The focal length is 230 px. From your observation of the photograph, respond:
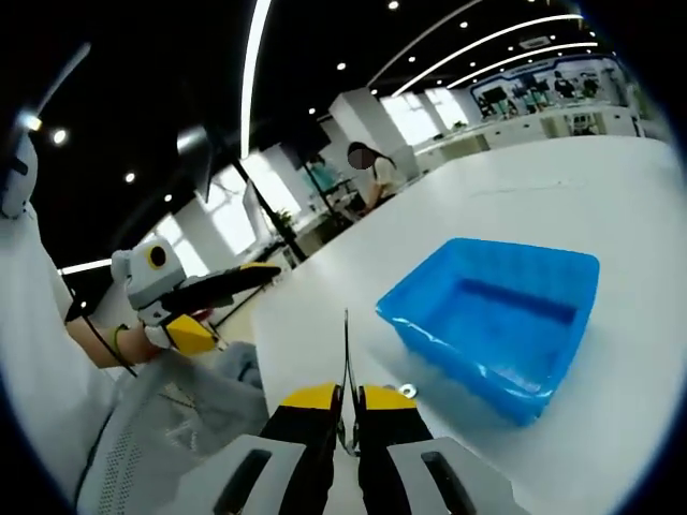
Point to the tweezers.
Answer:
(346, 348)

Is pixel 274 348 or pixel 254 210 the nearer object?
pixel 274 348

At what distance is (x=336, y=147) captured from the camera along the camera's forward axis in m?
4.28

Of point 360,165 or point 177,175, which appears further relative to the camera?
point 177,175

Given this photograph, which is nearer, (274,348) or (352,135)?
(274,348)

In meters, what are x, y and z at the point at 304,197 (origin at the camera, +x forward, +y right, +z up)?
(4.327, -0.856, 1.568)

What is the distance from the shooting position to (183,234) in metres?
3.48

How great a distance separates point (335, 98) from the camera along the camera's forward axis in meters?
3.45

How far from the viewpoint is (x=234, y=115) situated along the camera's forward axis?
238.7 cm

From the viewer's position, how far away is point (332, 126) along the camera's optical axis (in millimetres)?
4177

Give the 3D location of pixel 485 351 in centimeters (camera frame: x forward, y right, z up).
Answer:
(15.1, 11.2, -6.1)

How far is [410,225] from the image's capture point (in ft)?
1.62

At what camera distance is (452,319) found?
7.98 inches

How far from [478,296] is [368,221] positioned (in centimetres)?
59.4

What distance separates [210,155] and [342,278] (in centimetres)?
59.9

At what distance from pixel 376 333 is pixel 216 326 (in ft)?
14.60

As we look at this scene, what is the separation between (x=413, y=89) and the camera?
13.360 ft

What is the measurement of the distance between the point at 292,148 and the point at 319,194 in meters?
0.49
